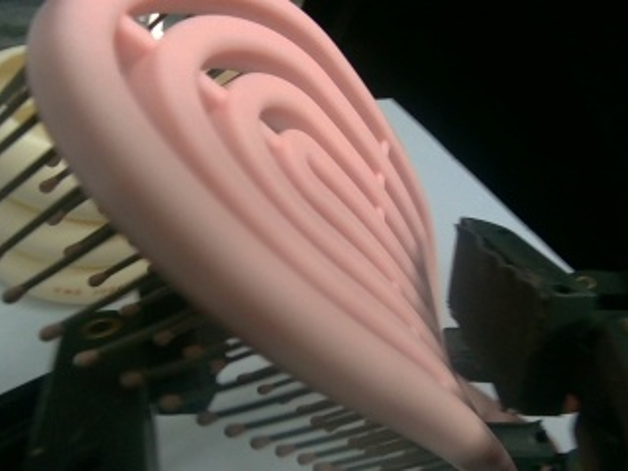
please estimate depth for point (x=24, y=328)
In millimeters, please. 202 millimeters
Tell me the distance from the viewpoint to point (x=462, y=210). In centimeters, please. 46.3 centimeters
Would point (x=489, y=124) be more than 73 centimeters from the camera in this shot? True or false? true
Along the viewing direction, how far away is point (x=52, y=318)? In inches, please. 8.3 inches
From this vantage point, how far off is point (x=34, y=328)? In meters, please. 0.204 meters
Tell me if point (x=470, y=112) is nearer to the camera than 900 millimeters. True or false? false
